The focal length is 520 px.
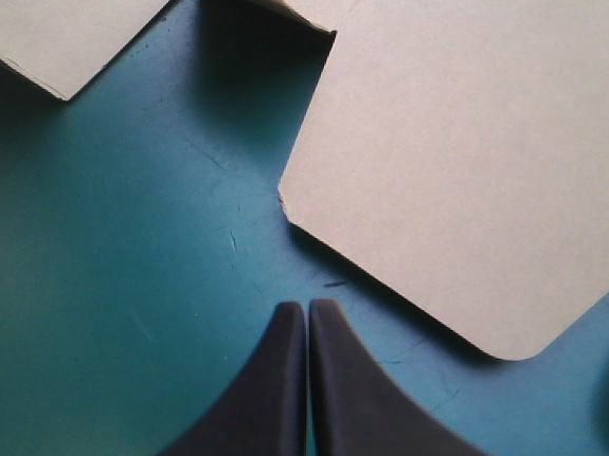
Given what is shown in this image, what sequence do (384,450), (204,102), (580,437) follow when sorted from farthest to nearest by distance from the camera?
(204,102) → (580,437) → (384,450)

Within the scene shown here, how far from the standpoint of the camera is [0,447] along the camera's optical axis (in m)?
0.216

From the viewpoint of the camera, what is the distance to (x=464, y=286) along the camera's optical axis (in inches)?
8.82

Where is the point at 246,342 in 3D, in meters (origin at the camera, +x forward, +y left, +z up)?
(0.226, 0.025, -0.049)

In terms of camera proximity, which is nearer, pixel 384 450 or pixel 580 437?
pixel 384 450

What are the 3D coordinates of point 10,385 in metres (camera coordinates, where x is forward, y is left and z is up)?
(0.224, 0.123, -0.066)

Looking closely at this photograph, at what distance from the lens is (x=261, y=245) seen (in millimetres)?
241

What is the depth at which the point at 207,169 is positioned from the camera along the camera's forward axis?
25.6 cm

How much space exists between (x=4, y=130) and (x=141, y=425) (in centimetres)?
16.5

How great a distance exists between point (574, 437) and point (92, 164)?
243 mm

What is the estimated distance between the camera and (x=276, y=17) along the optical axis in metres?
0.288

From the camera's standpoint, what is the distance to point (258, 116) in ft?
0.871

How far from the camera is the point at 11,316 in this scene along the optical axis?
0.768 ft

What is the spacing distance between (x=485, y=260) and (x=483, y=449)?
7.4 cm

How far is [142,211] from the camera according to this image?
0.249 meters

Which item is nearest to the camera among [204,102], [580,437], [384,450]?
[384,450]

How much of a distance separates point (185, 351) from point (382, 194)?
4.37 inches

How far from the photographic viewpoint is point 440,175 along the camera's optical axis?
0.242 meters

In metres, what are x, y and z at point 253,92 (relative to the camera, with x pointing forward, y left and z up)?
(0.271, 0.027, 0.071)

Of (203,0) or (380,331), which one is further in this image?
(203,0)

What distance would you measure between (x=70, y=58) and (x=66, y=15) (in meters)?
0.022

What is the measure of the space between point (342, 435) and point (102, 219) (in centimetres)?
20.8

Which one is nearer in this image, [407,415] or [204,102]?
[407,415]
